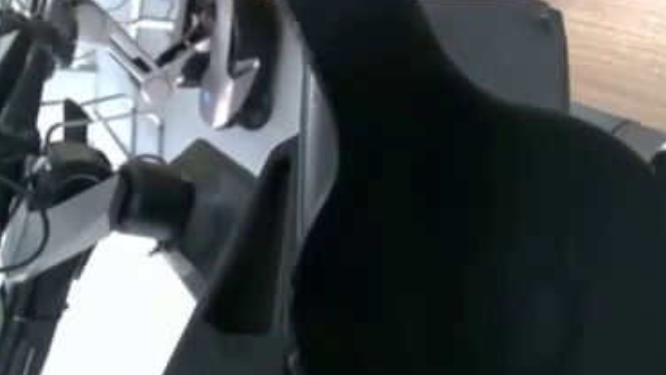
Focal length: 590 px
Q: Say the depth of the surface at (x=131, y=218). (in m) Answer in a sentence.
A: The camera sees the surface at (x=131, y=218) at a depth of 0.61 m.
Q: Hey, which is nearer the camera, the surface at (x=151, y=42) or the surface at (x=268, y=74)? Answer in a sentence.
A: In this photo, of the surface at (x=151, y=42) and the surface at (x=268, y=74), the one closer to the camera is the surface at (x=268, y=74).
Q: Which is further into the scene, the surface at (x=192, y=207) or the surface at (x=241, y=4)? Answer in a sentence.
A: Of the surface at (x=192, y=207) and the surface at (x=241, y=4), the one sitting further away is the surface at (x=241, y=4).
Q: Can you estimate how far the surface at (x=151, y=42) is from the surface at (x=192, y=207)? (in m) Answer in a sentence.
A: distance from the surface at (x=192, y=207) to the surface at (x=151, y=42) is roughly 2.29 m
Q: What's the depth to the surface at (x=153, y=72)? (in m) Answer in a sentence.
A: Measured from the camera, the surface at (x=153, y=72) is 2.06 m away.
